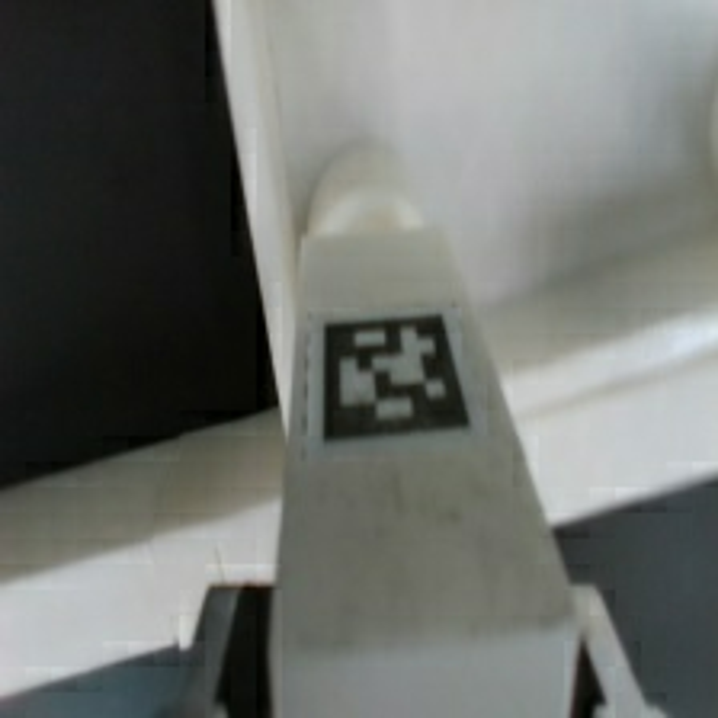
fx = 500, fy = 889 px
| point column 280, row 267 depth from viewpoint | 4.5 in. |
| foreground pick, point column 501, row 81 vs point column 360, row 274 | Point column 360, row 274. |
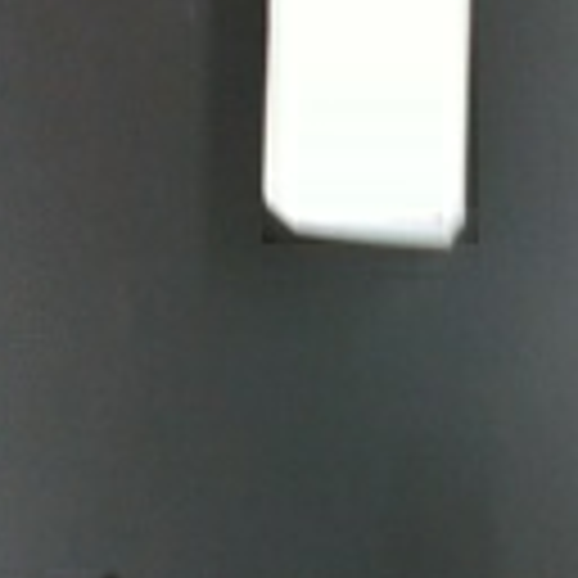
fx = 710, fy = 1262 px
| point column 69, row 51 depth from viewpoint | 5.8 in. |
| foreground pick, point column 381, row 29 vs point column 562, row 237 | Point column 381, row 29. |
